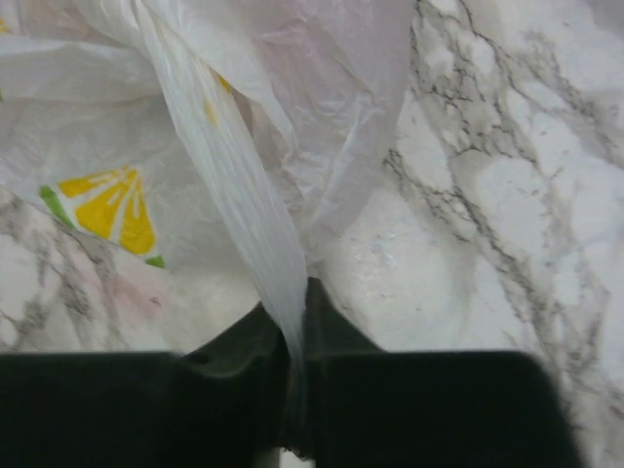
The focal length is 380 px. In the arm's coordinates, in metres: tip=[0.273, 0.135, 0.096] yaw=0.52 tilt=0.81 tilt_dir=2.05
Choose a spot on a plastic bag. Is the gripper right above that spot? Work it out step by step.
Plastic bag: pixel (92, 146)
Spot straight below the gripper: (297, 259)
Error right in the picture ≈ -0.092 m
Error up in the picture ≈ 0.058 m
Picture right, in the arm's axes = (cos(yaw), sin(yaw)) = (cos(0.52), sin(0.52)) = (0.868, 0.497)
Picture up, in the arm's axes = (-sin(yaw), cos(yaw)) = (-0.497, 0.868)
Move = error right · picture right + error up · picture up = -0.092 · (0.868, 0.497) + 0.058 · (-0.497, 0.868) = (-0.109, 0.005) m
Target = tip + move = (0.273, 0.135) + (-0.109, 0.005) = (0.164, 0.140) m
Length of the move = √((-0.109)² + 0.005²) = 0.109 m
Lined up (within 0.02 m)? 0.109 ≥ 0.02, so no
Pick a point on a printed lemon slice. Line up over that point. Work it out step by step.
Printed lemon slice: pixel (102, 204)
Spot straight below the gripper: (297, 259)
Error right in the picture ≈ -0.090 m
Error up in the picture ≈ 0.033 m
Picture right, in the arm's axes = (cos(yaw), sin(yaw)) = (cos(0.52), sin(0.52)) = (0.868, 0.497)
Picture up, in the arm's axes = (-sin(yaw), cos(yaw)) = (-0.497, 0.868)
Move = error right · picture right + error up · picture up = -0.090 · (0.868, 0.497) + 0.033 · (-0.497, 0.868) = (-0.095, -0.016) m
Target = tip + move = (0.273, 0.135) + (-0.095, -0.016) = (0.178, 0.119) m
Length of the move = √((-0.095)² + (-0.016)²) = 0.096 m
Already lined up (within 0.02 m)? 0.096 ≥ 0.02, so no
